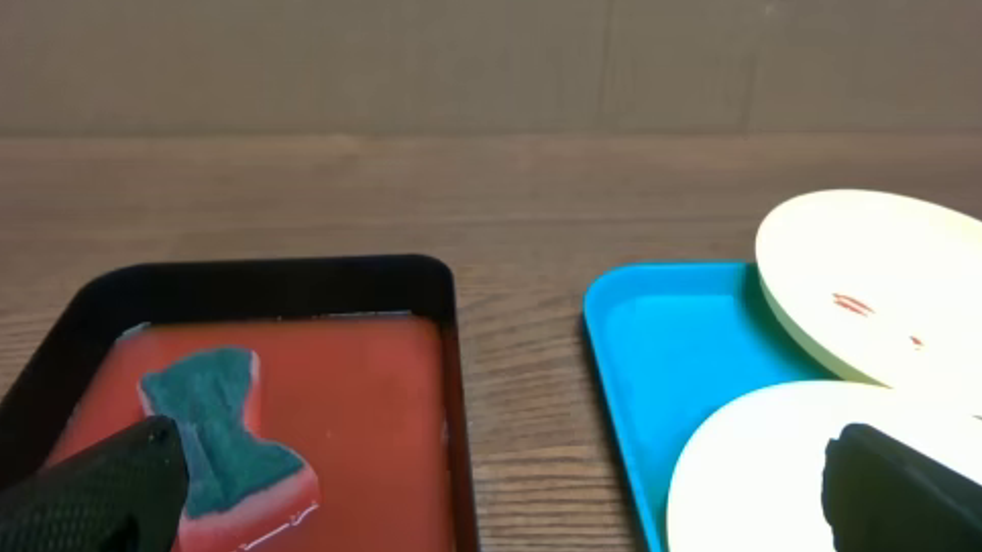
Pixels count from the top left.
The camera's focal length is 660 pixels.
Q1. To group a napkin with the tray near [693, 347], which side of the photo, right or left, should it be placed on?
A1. right

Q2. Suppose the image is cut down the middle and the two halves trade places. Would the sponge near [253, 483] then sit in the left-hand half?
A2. no

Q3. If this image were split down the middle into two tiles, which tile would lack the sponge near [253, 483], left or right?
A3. right

